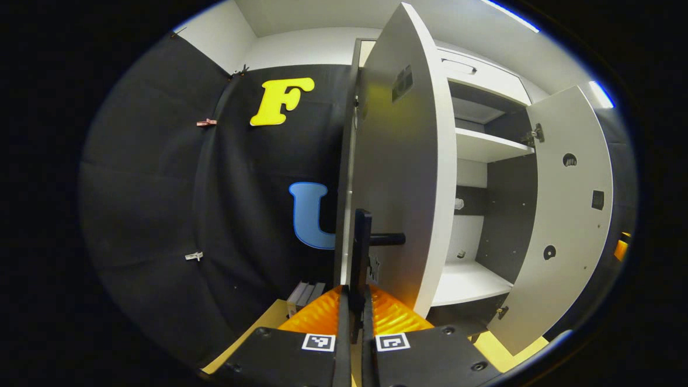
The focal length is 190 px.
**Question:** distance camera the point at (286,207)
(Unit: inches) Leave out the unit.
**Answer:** 30.4

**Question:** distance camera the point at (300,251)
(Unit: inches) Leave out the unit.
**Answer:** 30.7

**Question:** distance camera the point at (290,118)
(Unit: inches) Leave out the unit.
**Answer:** 29.9

